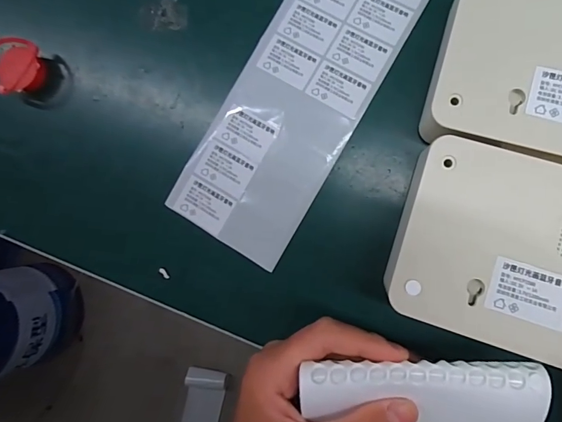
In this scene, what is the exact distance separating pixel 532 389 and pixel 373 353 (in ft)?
0.264

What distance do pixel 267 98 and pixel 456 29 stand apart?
0.451ft

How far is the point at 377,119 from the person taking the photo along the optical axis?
274 mm

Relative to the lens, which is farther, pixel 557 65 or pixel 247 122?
pixel 247 122

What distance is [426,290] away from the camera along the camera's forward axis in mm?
215

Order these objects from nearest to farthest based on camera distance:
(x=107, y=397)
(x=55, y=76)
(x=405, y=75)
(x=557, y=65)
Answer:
(x=557, y=65) → (x=405, y=75) → (x=55, y=76) → (x=107, y=397)

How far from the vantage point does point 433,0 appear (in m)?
0.262

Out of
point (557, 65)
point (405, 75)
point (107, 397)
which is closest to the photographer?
point (557, 65)

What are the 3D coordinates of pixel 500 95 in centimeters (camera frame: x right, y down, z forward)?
(12.3, -6.5, 20.5)

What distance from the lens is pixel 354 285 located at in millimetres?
283

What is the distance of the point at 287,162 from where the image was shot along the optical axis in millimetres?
289

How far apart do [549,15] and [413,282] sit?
0.169 metres

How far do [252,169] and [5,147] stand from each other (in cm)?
21.0

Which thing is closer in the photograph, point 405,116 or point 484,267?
point 484,267

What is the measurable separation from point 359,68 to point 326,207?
0.103m

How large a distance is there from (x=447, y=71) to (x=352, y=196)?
10.7 cm

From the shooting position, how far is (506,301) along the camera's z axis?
0.206 metres

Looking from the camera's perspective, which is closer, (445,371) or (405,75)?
(445,371)

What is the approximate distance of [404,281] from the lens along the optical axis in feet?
0.713

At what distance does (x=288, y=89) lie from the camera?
285mm

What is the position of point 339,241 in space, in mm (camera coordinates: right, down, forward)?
(43, 21, 284)

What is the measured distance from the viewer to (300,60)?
0.933 feet

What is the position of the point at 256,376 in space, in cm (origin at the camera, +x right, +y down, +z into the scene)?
(-1.2, 8.8, 22.8)
